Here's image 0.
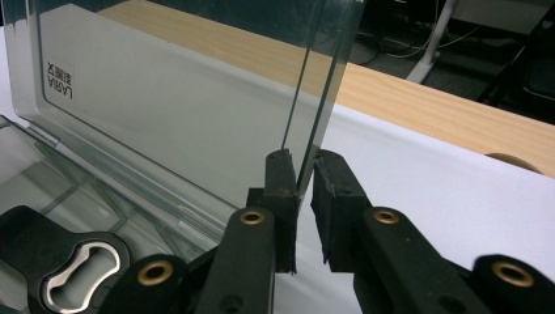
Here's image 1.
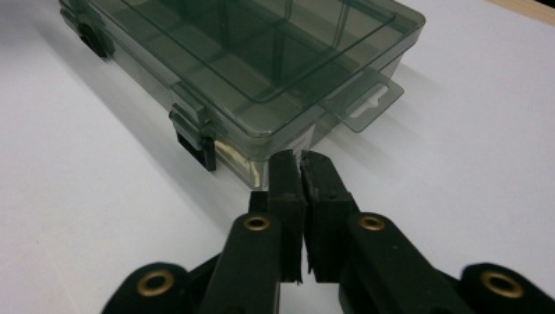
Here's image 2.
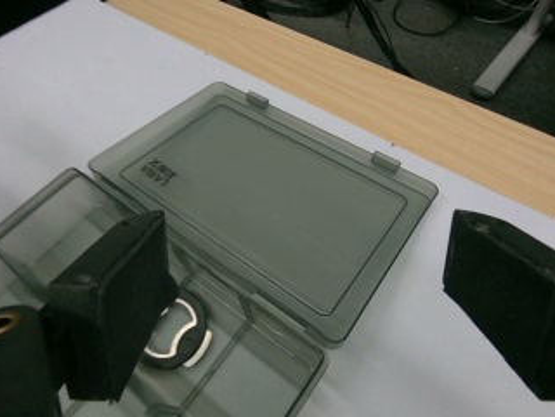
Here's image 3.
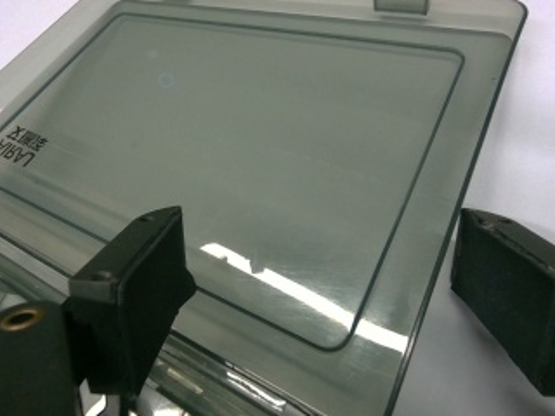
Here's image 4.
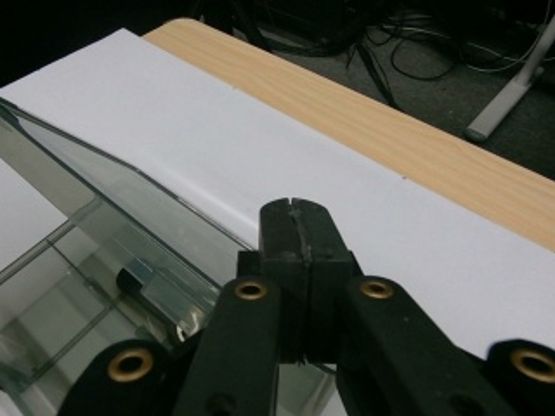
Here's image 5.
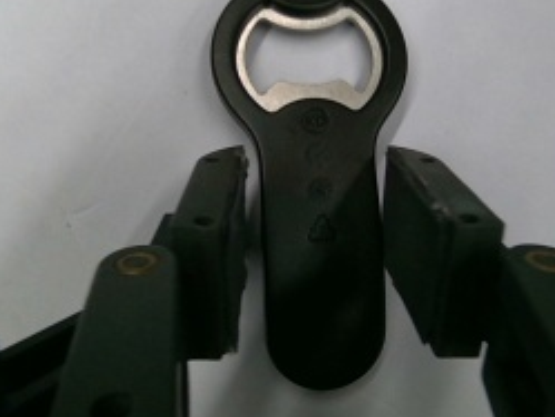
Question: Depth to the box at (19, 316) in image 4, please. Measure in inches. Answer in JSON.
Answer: {"value_in": 9.7}

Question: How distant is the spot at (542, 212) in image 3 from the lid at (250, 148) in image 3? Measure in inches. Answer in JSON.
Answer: {"value_in": 3.7}

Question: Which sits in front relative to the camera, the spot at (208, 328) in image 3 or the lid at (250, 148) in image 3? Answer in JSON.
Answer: {"value": "spot at (208, 328) in image 3"}

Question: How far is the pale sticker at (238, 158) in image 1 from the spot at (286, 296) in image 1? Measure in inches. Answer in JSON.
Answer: {"value_in": 2.5}

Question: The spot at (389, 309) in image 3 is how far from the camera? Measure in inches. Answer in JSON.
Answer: {"value_in": 4.0}

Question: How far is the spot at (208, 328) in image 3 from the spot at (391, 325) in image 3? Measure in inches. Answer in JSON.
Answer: {"value_in": 2.0}

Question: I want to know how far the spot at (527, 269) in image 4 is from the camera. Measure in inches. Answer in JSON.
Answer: {"value_in": 10.7}

